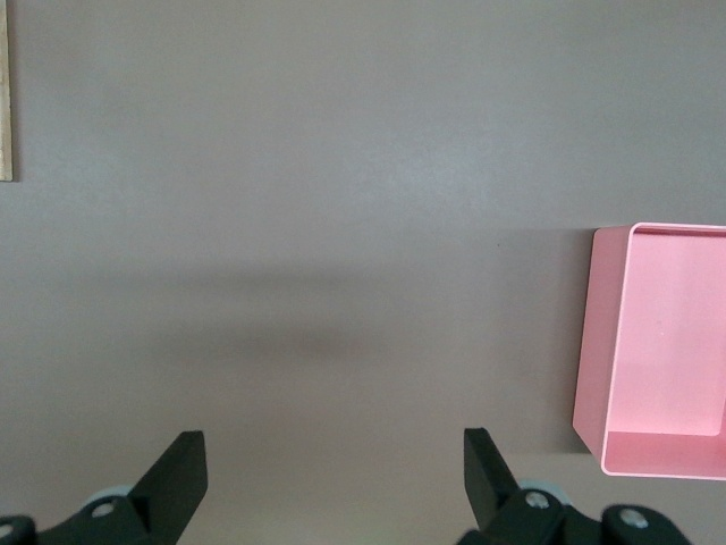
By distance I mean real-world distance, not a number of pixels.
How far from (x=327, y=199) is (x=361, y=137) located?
3.71 inches

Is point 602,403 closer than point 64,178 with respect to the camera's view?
Yes

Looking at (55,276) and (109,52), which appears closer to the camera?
(109,52)

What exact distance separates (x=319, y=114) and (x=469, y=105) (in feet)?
0.659

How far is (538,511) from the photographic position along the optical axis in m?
0.099

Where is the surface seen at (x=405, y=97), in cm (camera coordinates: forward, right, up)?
(58.5, 5.3, 23.6)

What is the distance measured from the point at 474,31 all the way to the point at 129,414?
0.727 metres

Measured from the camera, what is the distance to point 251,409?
64.6 centimetres

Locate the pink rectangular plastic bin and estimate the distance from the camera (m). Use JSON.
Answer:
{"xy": [659, 341], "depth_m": 0.628}

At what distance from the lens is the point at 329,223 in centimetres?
60.8

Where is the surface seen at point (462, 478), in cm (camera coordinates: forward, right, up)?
(65.9, 14.6, -30.8)

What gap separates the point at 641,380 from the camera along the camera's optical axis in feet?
2.090

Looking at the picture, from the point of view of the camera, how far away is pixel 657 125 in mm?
587

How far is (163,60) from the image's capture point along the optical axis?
580 millimetres

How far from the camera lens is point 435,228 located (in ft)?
1.996

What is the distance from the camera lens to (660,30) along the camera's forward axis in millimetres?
571

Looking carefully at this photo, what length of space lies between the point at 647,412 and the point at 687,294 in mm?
183
